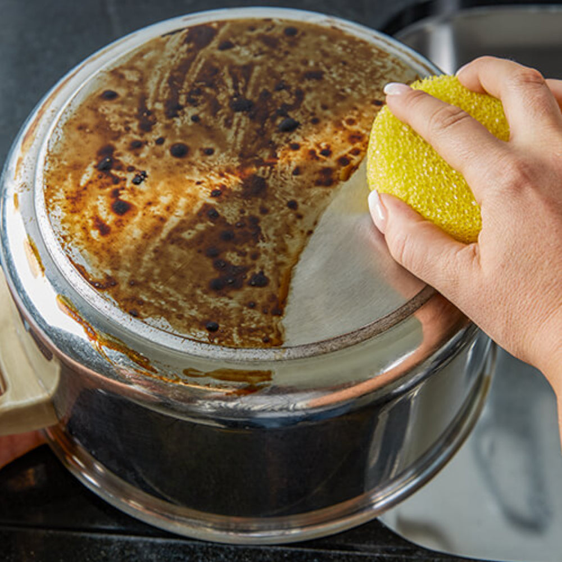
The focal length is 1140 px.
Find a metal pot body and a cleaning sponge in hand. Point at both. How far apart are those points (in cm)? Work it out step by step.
Metal pot body: at (269, 456), depth ≈ 53.7 cm
Cleaning sponge in hand: at (425, 165), depth ≈ 53.2 cm
Gap across the image ≈ 15.4 cm
Depth gap = 53.7 - 53.2 = 0.5 cm
Distance = √(gap across the image² + depth gap²) = √(15.4² + 0.5²) = 15.4 cm
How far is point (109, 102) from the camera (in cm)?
60.2
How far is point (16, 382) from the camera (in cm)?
58.7
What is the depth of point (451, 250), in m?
0.521
